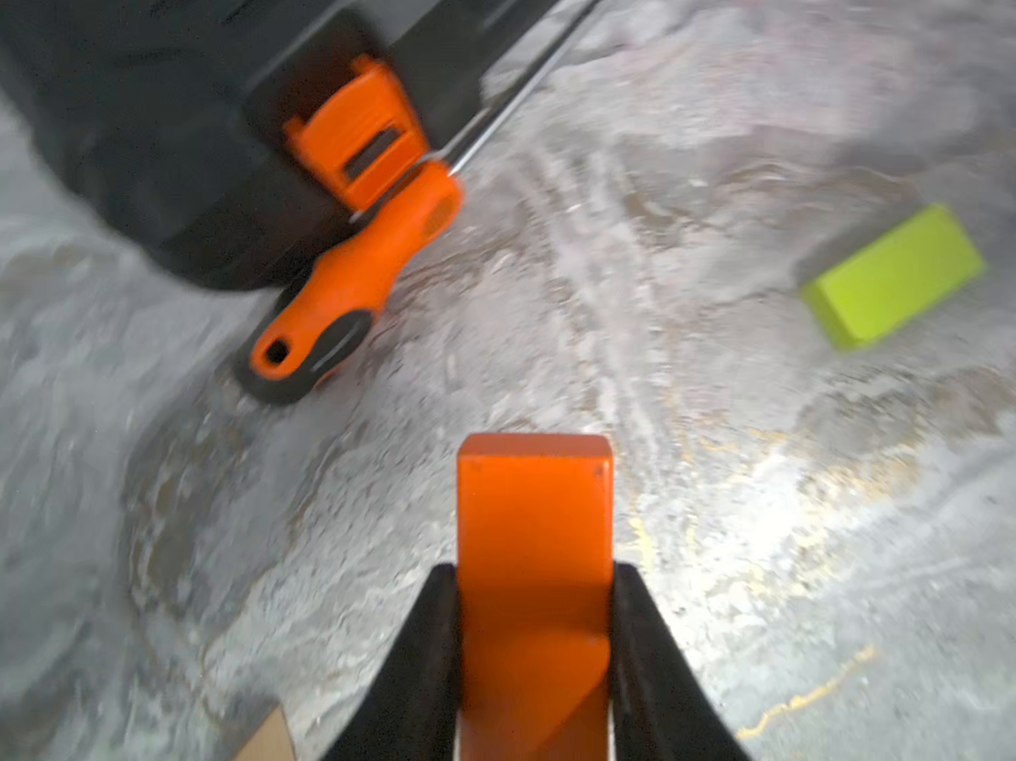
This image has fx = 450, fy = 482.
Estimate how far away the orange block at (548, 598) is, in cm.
8.2
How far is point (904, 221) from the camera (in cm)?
18.9
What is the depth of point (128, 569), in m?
0.183
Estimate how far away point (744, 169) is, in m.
0.193
